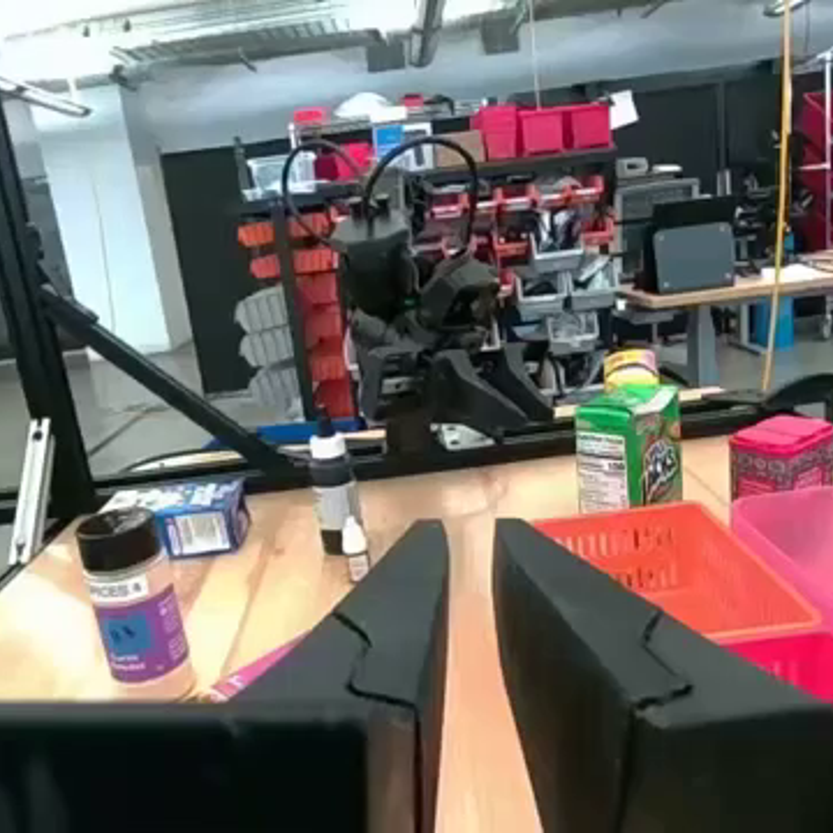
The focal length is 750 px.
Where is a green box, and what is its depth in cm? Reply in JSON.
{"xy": [630, 475], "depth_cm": 47.6}
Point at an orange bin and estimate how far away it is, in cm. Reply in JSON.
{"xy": [672, 554], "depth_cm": 47.4}
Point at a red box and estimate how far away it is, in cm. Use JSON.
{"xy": [785, 447], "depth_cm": 48.1}
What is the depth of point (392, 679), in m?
0.062
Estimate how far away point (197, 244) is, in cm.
419.3
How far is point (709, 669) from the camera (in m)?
0.063
